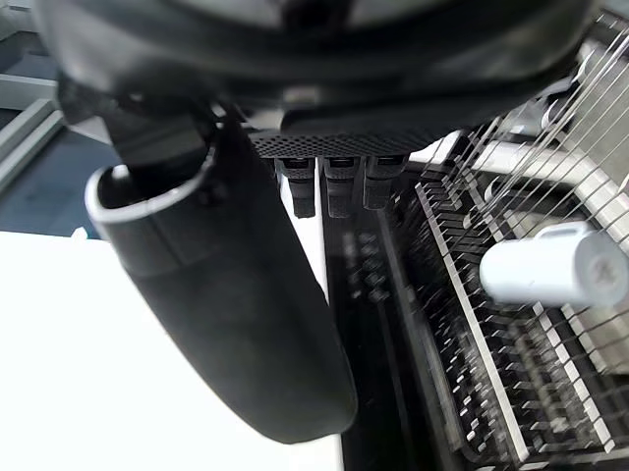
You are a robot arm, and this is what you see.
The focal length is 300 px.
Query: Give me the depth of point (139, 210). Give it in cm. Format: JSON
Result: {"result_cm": 4.9}
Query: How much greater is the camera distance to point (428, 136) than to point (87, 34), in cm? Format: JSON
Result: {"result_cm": 3.0}
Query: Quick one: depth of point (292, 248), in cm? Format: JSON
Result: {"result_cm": 6.8}
